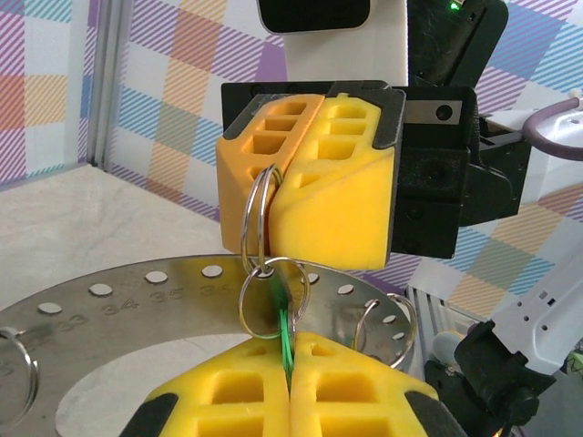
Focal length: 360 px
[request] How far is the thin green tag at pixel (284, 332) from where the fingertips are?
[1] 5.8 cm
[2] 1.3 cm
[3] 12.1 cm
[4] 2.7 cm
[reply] [2]
